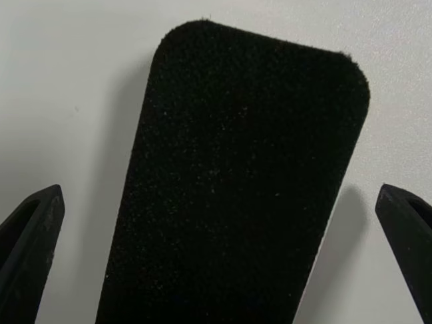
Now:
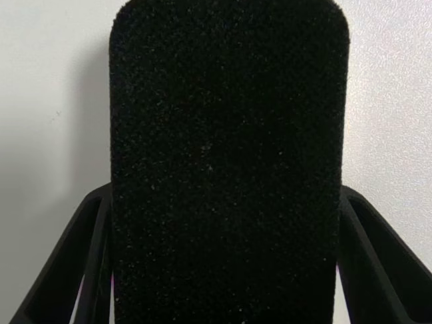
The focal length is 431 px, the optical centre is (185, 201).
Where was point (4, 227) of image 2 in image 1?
hidden
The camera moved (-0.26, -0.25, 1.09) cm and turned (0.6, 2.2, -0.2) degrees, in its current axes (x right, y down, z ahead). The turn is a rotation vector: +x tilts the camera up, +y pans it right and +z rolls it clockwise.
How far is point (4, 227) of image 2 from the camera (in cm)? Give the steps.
In image 1: hidden, so can't triangulate
Depth ≈ 14.8 cm
